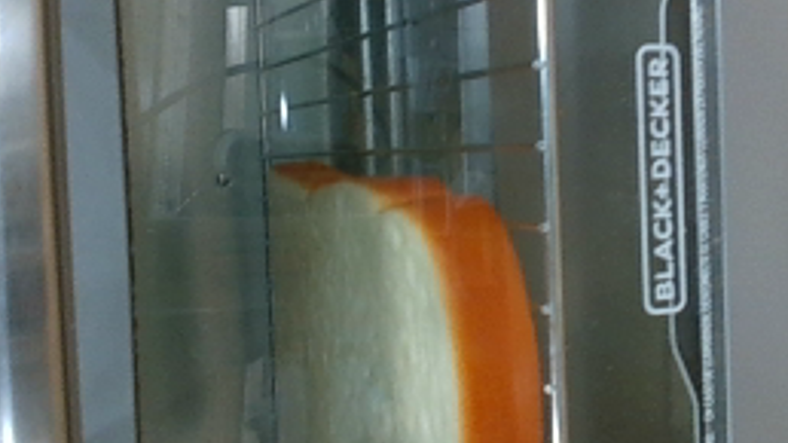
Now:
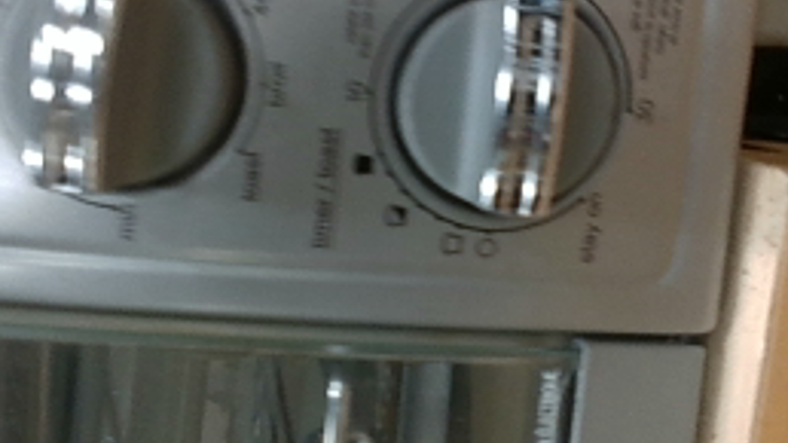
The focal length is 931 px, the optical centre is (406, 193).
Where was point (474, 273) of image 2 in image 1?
out of view
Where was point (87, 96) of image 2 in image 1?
out of view
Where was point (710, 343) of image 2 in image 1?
out of view
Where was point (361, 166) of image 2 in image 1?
out of view
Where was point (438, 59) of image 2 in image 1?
out of view
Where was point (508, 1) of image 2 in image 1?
out of view
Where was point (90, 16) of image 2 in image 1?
out of view
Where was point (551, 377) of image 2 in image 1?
out of view
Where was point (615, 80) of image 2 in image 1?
out of view
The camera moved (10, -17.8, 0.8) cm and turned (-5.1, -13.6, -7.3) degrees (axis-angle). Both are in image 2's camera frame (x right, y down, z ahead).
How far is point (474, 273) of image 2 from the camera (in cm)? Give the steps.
Same point in image 1: out of view, so can't triangulate
Depth ≈ 15.8 cm
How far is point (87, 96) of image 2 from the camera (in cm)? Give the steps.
Same point in image 1: out of view, so can't triangulate
Depth ≈ 13.0 cm
